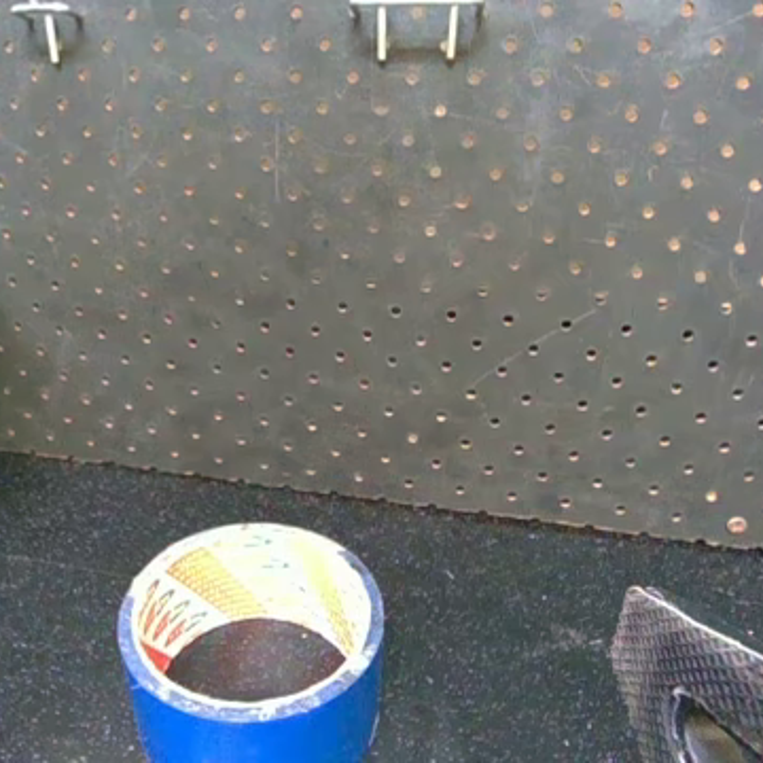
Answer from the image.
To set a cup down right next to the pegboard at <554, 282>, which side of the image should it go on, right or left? right
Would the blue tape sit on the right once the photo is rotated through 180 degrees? yes
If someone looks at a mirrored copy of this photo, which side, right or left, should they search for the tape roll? right
